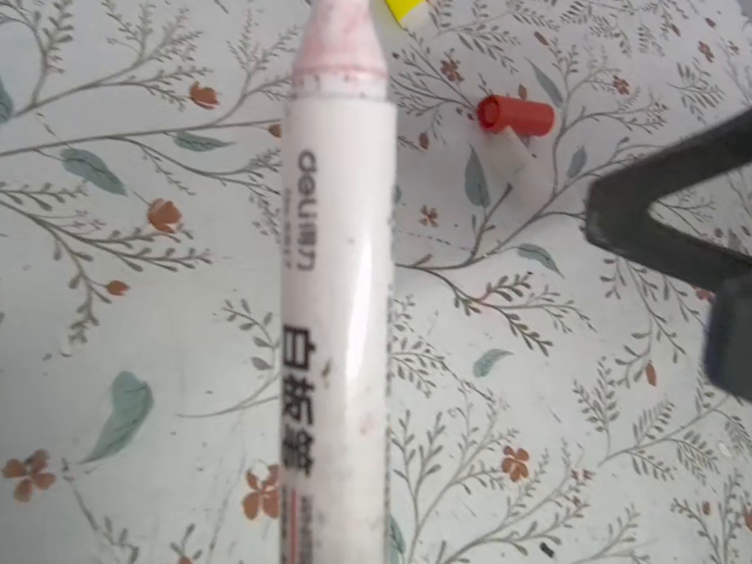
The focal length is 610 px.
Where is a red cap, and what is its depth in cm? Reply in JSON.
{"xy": [519, 115], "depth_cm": 29.9}
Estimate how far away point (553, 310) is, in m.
0.281
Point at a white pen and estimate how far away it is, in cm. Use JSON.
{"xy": [338, 134], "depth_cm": 7.6}
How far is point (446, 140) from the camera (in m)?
0.290
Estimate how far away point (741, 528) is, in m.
0.287
